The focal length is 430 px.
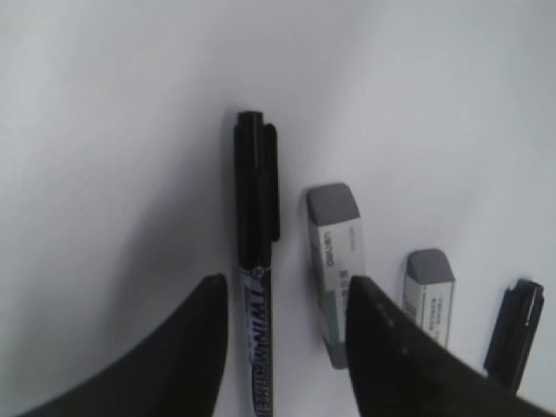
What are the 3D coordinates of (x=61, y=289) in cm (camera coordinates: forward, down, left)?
(12.9, 2.9, 6.5)

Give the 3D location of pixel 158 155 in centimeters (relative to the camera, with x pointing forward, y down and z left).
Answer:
(12.7, -1.1, 3.5)

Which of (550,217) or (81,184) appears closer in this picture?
(81,184)

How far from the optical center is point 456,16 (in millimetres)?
142

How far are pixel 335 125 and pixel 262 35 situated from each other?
0.036 m

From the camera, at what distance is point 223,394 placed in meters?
0.157

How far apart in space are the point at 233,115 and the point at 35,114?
0.175 ft

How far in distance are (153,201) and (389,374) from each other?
0.083 meters

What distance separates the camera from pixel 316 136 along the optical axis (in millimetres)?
139

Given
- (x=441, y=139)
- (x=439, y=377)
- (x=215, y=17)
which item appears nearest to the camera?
(x=439, y=377)

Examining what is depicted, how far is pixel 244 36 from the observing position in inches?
4.91

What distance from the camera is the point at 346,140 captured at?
0.142 metres

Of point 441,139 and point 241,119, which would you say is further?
point 441,139

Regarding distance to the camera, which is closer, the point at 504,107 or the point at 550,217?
the point at 504,107

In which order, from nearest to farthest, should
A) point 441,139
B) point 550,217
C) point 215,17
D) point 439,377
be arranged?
point 439,377 < point 215,17 < point 441,139 < point 550,217

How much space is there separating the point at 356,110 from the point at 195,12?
5.8 centimetres

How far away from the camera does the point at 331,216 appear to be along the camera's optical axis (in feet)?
0.458

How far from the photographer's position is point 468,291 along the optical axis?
17.6 cm

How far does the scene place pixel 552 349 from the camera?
0.655 ft

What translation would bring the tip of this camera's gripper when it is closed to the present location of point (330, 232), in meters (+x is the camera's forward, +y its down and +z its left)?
(0.019, -0.019, -0.015)

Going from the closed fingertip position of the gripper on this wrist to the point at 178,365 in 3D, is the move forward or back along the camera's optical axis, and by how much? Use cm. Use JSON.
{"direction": "back", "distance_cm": 4.5}

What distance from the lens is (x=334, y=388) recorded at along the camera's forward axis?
17.0 cm

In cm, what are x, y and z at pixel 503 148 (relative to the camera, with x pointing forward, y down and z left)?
(16.1, -1.7, -8.4)

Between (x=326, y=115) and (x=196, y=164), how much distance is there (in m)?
0.044

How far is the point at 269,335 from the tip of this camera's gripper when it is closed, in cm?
3.0

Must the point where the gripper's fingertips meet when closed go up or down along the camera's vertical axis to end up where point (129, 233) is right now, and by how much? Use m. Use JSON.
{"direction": "up", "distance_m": 0.020}

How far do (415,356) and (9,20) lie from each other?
12.1cm
